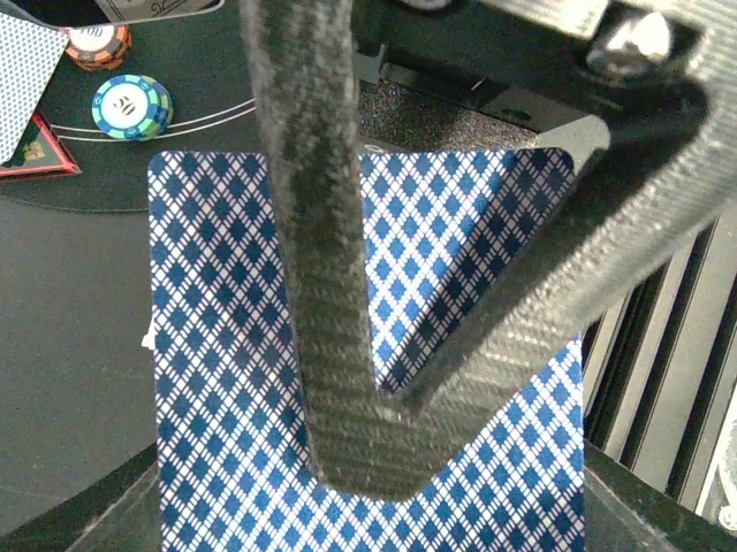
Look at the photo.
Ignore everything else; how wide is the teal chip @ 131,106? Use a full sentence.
Side to side, the width of the teal chip @ 131,106 is about 4.8 centimetres.
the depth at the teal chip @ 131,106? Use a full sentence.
The depth of the teal chip @ 131,106 is 26.8 centimetres.
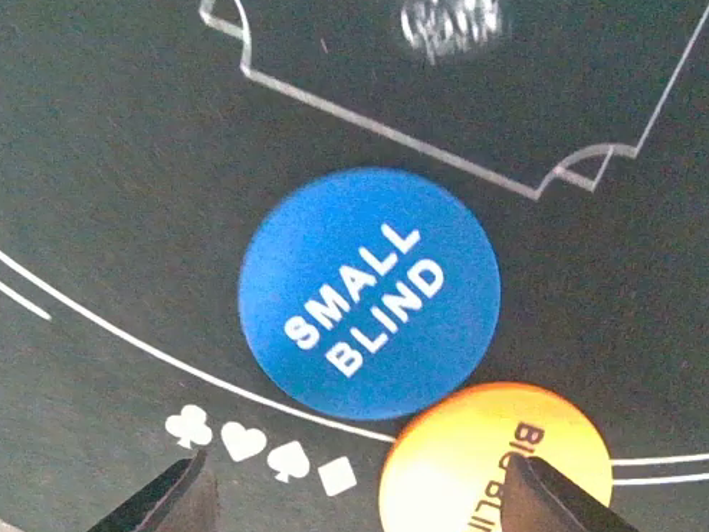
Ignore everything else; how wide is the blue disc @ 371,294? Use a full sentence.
Side to side, the width of the blue disc @ 371,294 is about 4.9 centimetres.
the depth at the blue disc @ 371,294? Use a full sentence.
The depth of the blue disc @ 371,294 is 10.5 centimetres.
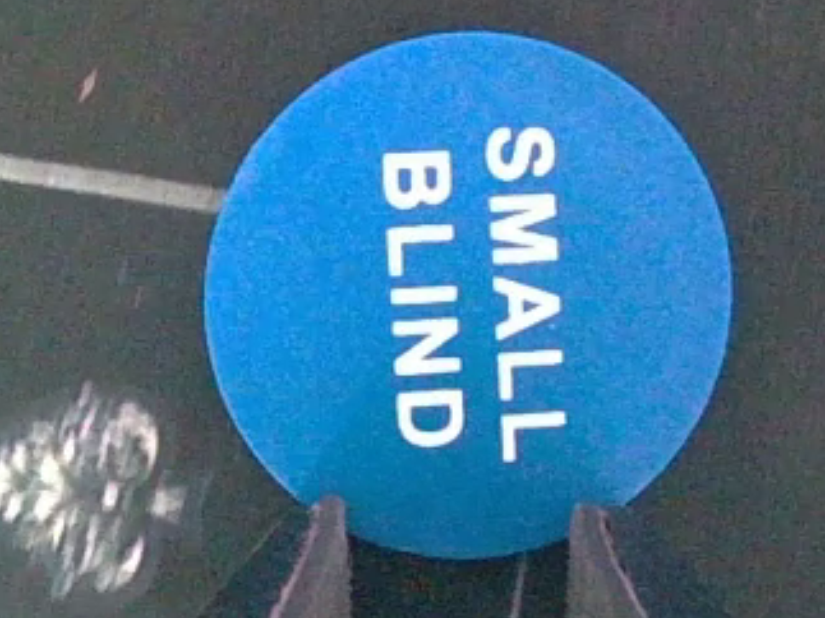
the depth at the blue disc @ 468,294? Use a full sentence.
The depth of the blue disc @ 468,294 is 8.8 centimetres.
